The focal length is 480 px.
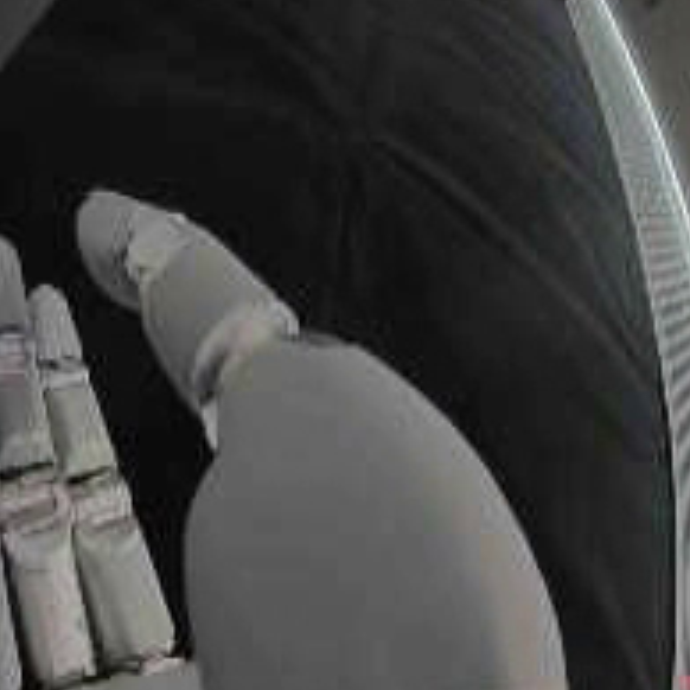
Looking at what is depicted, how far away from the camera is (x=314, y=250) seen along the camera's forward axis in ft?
2.833

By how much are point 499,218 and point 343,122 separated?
462 millimetres

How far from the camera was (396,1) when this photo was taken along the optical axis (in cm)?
136.9

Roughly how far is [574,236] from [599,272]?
127 mm

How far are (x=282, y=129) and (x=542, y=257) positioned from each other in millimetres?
764

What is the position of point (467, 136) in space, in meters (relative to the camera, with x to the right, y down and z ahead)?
(0.350, -0.445, 1.284)

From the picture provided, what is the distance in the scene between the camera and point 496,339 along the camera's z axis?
1066 mm

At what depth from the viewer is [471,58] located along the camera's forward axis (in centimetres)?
147.9

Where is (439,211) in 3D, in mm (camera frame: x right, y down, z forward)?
(221, -240, 1098)

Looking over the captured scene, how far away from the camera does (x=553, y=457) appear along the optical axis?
41.89 inches

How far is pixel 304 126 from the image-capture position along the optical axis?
0.959 m

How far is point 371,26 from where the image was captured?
1.239 m

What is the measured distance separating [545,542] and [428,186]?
2.186 ft

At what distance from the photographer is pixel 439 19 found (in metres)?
1.470

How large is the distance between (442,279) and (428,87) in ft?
1.656

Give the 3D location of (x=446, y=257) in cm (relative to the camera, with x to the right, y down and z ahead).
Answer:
(22.4, -15.0, 105.7)

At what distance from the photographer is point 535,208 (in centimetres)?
135.9

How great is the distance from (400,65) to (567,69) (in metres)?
1.199
